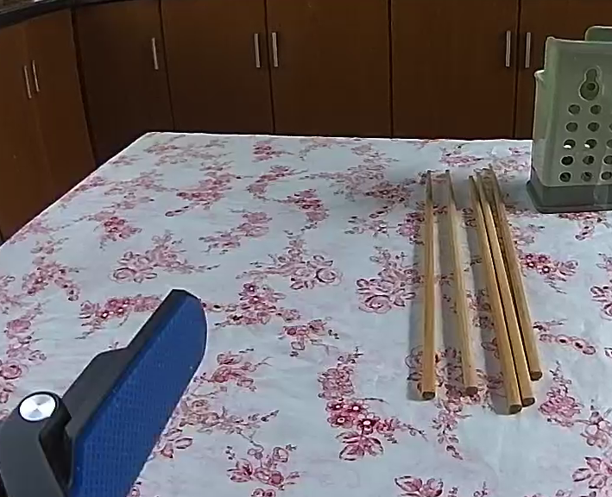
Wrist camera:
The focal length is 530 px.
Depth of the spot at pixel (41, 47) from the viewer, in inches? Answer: The spot at pixel (41, 47) sits about 61.3 inches away.
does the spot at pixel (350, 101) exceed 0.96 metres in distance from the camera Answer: Yes
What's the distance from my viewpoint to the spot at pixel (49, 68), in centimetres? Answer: Roughly 161.7 centimetres.
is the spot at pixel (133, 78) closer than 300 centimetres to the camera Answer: Yes
